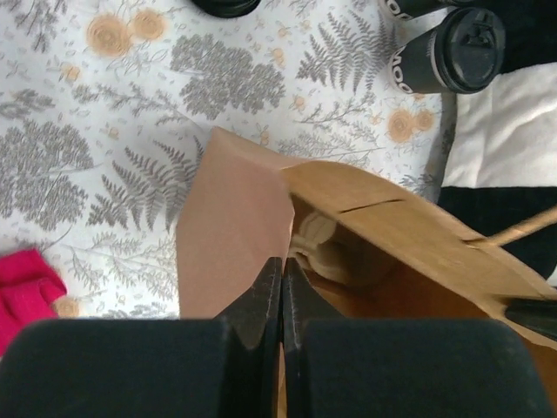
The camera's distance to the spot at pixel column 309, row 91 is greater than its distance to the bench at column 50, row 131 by 88 mm.
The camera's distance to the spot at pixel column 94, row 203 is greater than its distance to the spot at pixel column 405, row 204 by 237 mm.
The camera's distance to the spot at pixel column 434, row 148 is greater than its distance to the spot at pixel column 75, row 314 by 136 mm.
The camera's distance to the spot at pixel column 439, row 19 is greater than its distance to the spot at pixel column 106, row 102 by 126 mm.
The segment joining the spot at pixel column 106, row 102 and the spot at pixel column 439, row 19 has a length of 445 mm.
